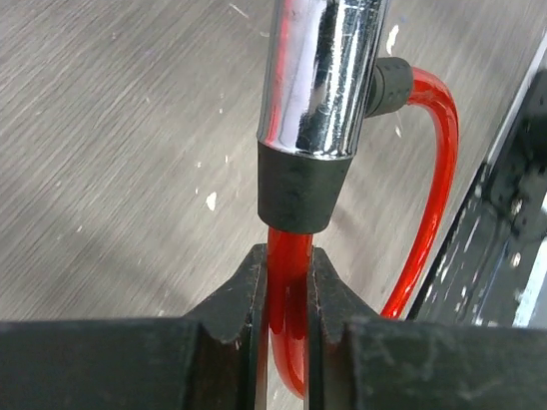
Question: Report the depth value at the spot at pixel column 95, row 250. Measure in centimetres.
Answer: 24.7 centimetres

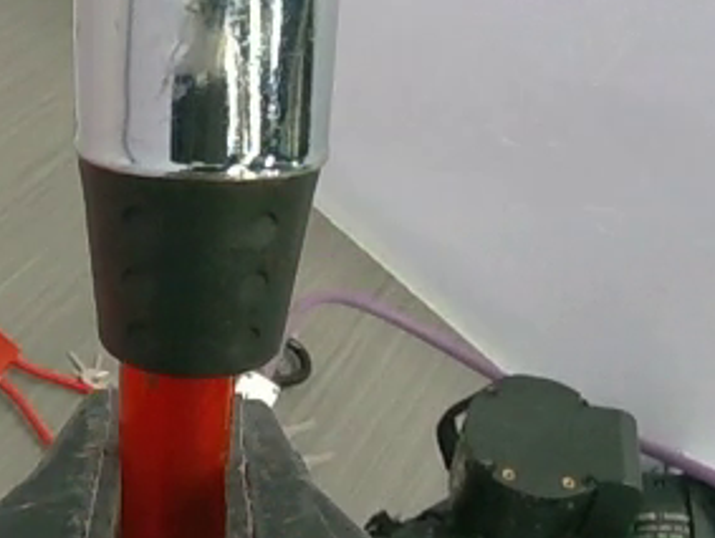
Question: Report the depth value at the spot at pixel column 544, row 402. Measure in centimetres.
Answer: 41.5 centimetres

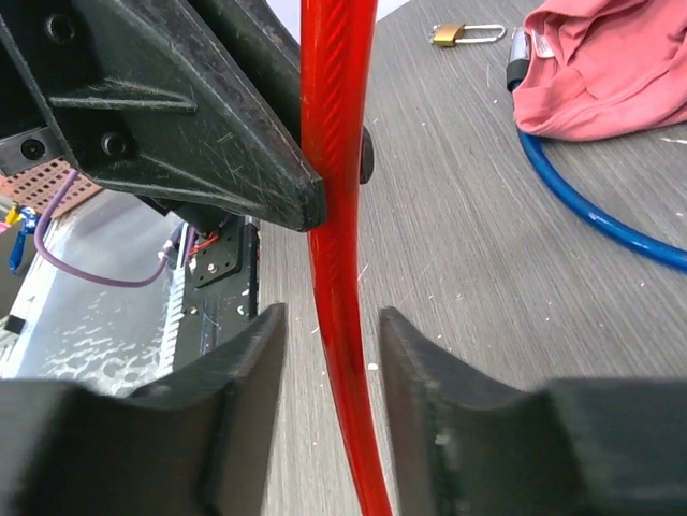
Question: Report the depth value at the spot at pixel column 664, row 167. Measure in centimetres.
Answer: 28.6 centimetres

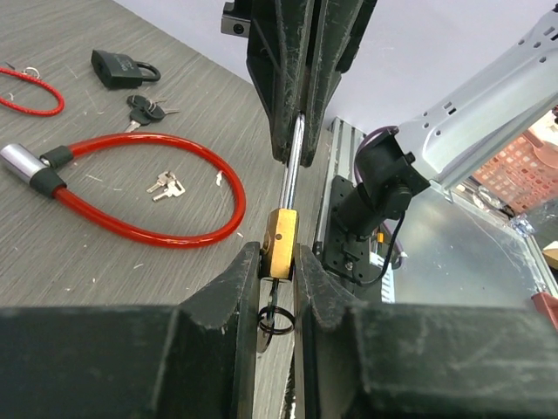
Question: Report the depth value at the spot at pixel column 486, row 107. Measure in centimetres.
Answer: 34.9 centimetres

